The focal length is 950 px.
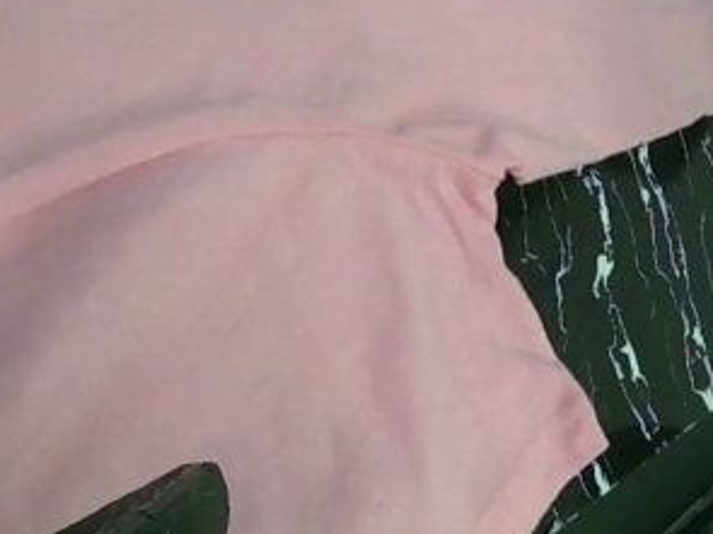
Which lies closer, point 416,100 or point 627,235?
point 416,100

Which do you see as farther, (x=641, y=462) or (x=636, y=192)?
(x=636, y=192)

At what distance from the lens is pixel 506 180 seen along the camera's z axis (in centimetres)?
33.1

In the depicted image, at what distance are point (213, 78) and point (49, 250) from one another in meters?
0.067

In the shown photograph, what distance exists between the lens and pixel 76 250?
0.676 feet

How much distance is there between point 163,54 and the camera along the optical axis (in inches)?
9.34

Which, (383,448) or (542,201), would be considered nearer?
(383,448)

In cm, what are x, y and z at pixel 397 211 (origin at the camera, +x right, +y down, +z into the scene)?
(1.3, -1.6, 28.0)

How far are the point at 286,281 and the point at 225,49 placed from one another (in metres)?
0.060

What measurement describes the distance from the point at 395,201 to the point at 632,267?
14.4 cm

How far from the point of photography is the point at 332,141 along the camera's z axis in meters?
0.268

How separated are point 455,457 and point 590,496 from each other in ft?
0.268

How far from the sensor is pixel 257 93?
255mm

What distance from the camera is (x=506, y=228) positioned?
0.325 metres

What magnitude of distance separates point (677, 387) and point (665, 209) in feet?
0.272

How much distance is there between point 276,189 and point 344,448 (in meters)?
0.068

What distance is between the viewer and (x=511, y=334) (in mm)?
303

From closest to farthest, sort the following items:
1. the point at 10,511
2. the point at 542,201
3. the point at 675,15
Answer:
the point at 10,511 → the point at 542,201 → the point at 675,15

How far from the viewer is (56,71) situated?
216 mm

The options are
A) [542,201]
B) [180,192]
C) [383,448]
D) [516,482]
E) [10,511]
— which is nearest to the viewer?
[10,511]

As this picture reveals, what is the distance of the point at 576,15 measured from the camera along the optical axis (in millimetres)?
388

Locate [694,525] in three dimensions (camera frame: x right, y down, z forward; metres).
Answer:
(0.144, 0.110, 0.379)

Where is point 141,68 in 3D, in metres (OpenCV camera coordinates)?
(-0.048, -0.045, 0.232)
